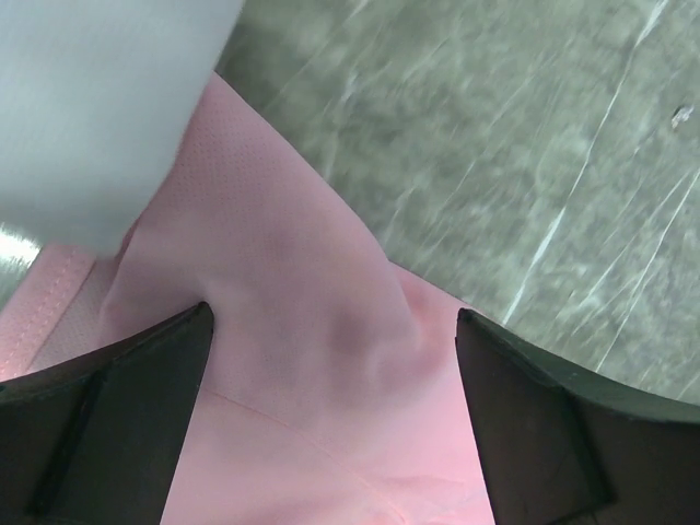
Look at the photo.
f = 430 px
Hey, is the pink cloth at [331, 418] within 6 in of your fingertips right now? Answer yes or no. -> yes
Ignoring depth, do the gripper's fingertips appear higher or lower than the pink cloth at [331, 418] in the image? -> higher
